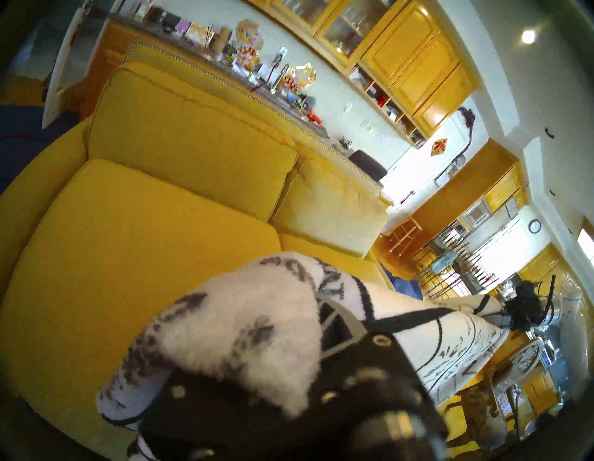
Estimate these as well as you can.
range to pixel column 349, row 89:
2.23 m.
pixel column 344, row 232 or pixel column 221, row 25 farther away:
Pixel column 221, row 25.
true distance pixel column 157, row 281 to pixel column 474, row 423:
2.00 m.
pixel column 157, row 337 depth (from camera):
0.07 m.
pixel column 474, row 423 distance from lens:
1.10 m.
